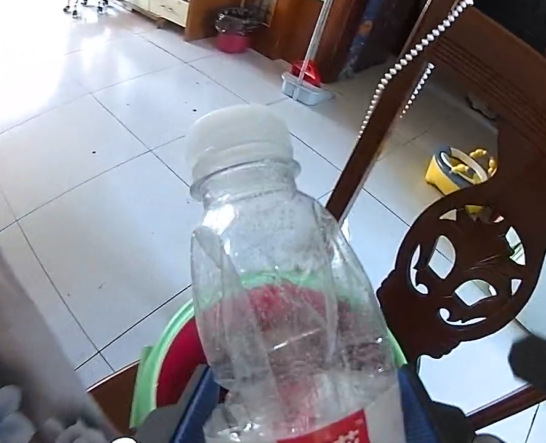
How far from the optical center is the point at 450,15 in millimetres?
318

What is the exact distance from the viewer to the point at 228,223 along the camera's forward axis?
0.312 ft

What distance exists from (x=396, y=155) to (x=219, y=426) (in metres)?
1.907

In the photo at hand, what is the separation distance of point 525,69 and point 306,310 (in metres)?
0.360

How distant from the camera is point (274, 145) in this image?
104mm

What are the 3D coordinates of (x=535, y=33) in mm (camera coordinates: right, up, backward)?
(2280, 1832, -2516)

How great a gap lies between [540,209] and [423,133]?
1930 mm

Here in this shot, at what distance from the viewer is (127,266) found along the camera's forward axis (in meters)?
1.099

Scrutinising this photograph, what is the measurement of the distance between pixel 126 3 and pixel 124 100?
149.7 cm

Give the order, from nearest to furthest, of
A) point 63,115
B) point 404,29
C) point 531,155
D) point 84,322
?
point 531,155, point 84,322, point 63,115, point 404,29

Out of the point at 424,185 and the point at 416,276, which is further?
the point at 424,185

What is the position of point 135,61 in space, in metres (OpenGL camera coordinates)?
(-0.804, 0.945, -1.966)

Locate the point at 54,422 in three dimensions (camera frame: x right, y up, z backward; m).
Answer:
(-0.132, -0.110, -0.171)

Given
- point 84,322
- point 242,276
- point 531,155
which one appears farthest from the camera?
point 84,322

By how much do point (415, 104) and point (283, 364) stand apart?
2.559 metres

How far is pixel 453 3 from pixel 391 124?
6.37 inches

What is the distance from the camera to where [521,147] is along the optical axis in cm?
31.9

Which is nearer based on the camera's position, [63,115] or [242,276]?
[242,276]

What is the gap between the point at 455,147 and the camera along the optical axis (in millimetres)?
2079

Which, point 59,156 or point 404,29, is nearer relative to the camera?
point 59,156

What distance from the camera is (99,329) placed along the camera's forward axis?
94.3cm

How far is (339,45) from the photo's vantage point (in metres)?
1.963

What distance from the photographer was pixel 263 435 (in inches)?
2.92
